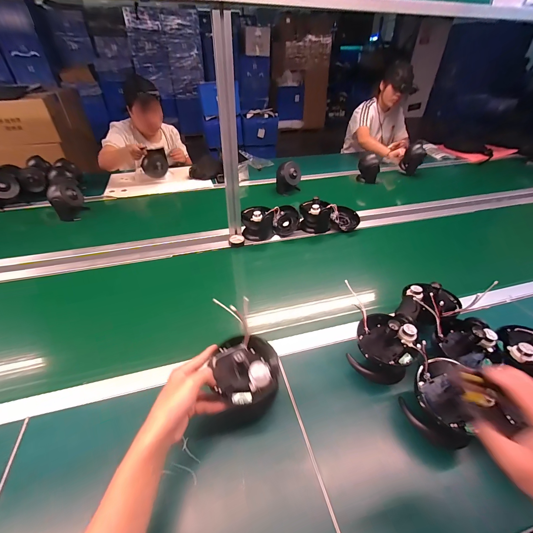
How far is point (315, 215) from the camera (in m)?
0.974
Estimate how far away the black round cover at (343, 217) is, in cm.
104.0
